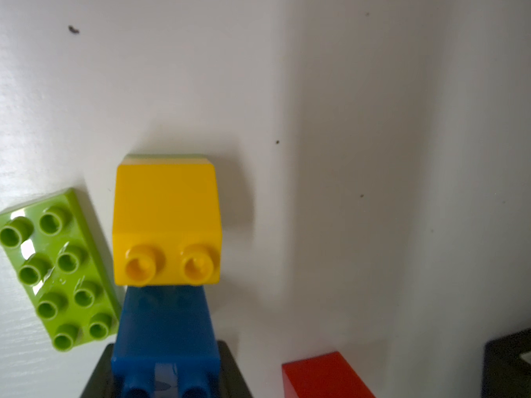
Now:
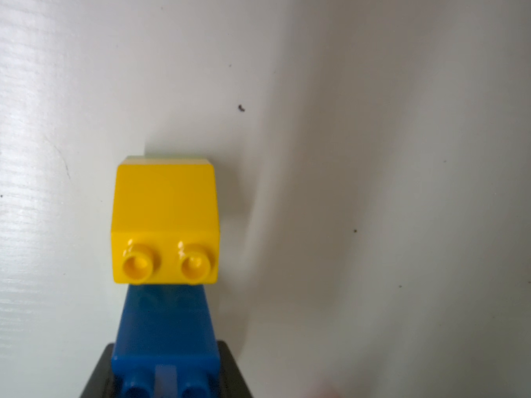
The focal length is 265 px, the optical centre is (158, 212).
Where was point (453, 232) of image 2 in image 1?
[409, 106]
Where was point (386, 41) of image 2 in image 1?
out of view
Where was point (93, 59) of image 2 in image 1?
out of view
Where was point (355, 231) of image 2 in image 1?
[273, 143]
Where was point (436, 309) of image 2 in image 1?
[419, 212]
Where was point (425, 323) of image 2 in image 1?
[410, 233]
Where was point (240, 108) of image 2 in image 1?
[68, 34]
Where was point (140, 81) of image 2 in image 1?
out of view
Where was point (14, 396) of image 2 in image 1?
out of view
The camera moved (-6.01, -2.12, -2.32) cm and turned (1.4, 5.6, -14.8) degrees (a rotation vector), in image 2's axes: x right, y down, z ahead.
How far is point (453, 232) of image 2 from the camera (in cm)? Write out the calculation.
Same point in image 1: (409, 106)
Lens distortion: small, but non-square pixels can throw off triangulation
Estimated depth ~ 14.1 cm
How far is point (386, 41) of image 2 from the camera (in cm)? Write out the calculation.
Same point in image 1: out of view, so can't triangulate
Estimated depth ~ 11.1 cm
